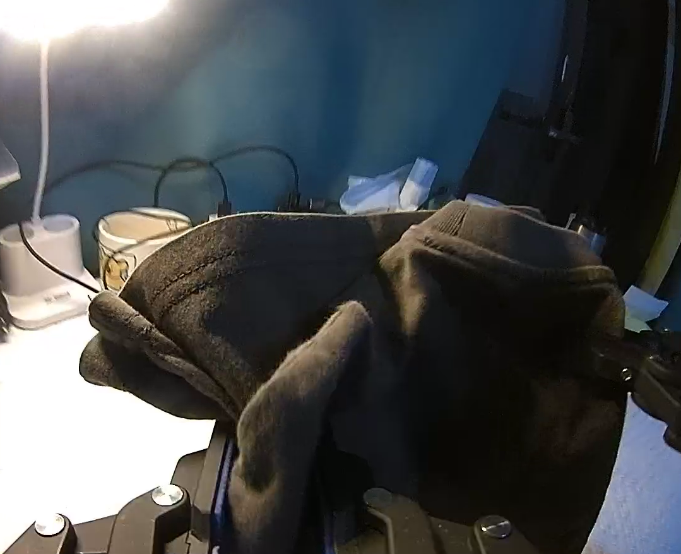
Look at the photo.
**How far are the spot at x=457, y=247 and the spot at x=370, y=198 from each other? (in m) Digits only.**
0.327

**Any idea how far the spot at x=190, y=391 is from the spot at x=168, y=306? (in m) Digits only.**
0.026

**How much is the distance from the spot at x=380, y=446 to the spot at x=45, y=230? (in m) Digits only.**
0.370

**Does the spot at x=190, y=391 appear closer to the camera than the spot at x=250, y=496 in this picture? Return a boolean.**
False

